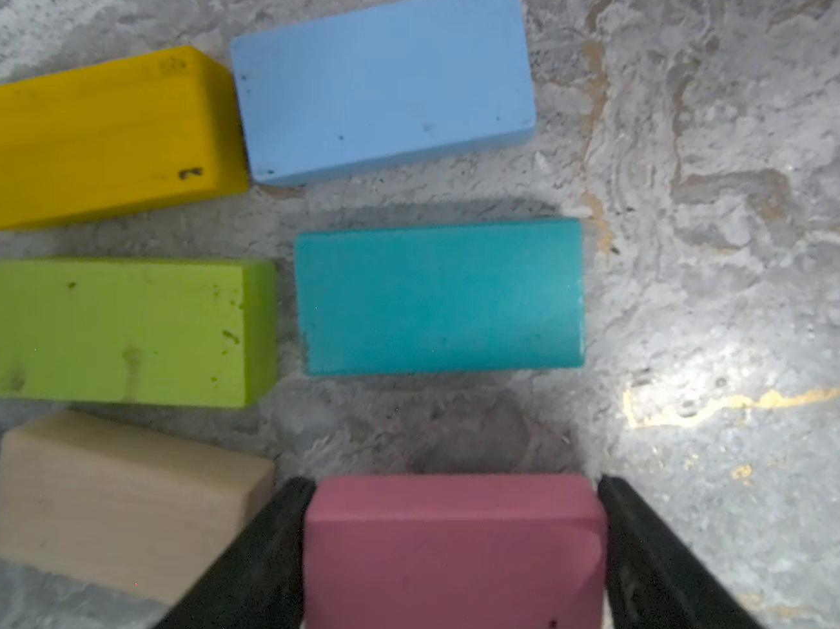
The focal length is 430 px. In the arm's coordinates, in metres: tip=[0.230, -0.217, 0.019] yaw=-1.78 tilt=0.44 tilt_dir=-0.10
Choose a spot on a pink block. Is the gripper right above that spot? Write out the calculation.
Pink block: pixel (461, 552)
Spot straight below the gripper: (459, 503)
Error right in the image ≈ 0.002 m
Error up in the image ≈ 0.000 m
Image right, in the arm's axes = (cos(yaw), sin(yaw)) = (cos(-1.78), sin(-1.78)) = (-0.208, -0.978)
Image up, in the arm's axes = (-sin(yaw), cos(yaw)) = (0.978, -0.208)
Move = error right × image right + error up × image up = 0.002 × (-0.208, -0.978) + 0.000 × (0.978, -0.208) = (0.000, -0.002) m
New position = tip + move = (0.230, -0.217) + (0.000, -0.002) = (0.230, -0.219) m
Length of the move = √(0.000² + (-0.002)²) = 0.002 m
Lined up (within 0.02 m)? 0.002 < 0.02, so yes
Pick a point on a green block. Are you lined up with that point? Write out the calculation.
Green block: pixel (100, 329)
Spot straight below the gripper: (459, 503)
Error right in the image ≈ -0.079 m
Error up in the image ≈ 0.036 m
Image right, in the arm's axes = (cos(yaw), sin(yaw)) = (cos(-1.78), sin(-1.78)) = (-0.208, -0.978)
Image up, in the arm's axes = (-sin(yaw), cos(yaw)) = (0.978, -0.208)
Move = error right × image right + error up × image up = -0.079 × (-0.208, -0.978) + 0.036 × (0.978, -0.208) = (0.052, 0.070) m
New position = tip + move = (0.230, -0.217) + (0.052, 0.070) = (0.282, -0.147) m
Length of the move = √(0.052² + 0.070²) = 0.087 m
Lined up (within 0.02 m)? 0.087 ≥ 0.02, so no
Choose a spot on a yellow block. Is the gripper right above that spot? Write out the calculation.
Yellow block: pixel (113, 139)
Spot straight below the gripper: (459, 503)
Error right in the image ≈ -0.073 m
Error up in the image ≈ 0.075 m
Image right, in the arm's axes = (cos(yaw), sin(yaw)) = (cos(-1.78), sin(-1.78)) = (-0.208, -0.978)
Image up, in the arm's axes = (-sin(yaw), cos(yaw)) = (0.978, -0.208)
Move = error right × image right + error up × image up = -0.073 × (-0.208, -0.978) + 0.075 × (0.978, -0.208) = (0.089, 0.056) m
New position = tip + move = (0.230, -0.217) + (0.089, 0.056) = (0.319, -0.161) m
Length of the move = √(0.089² + 0.056²) = 0.105 m
Lined up (within 0.02 m)? 0.105 ≥ 0.02, so no
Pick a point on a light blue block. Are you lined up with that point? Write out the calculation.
Light blue block: pixel (401, 82)
Spot straight below the gripper: (459, 503)
Error right in the image ≈ -0.010 m
Error up in the image ≈ 0.084 m
Image right, in the arm's axes = (cos(yaw), sin(yaw)) = (cos(-1.78), sin(-1.78)) = (-0.208, -0.978)
Image up, in the arm's axes = (-sin(yaw), cos(yaw)) = (0.978, -0.208)
Move = error right × image right + error up × image up = -0.010 × (-0.208, -0.978) + 0.084 × (0.978, -0.208) = (0.084, -0.008) m
New position = tip + move = (0.230, -0.217) + (0.084, -0.008) = (0.314, -0.225) m
Length of the move = √(0.084² + (-0.008)²) = 0.084 m
Lined up (within 0.02 m)? 0.084 ≥ 0.02, so no
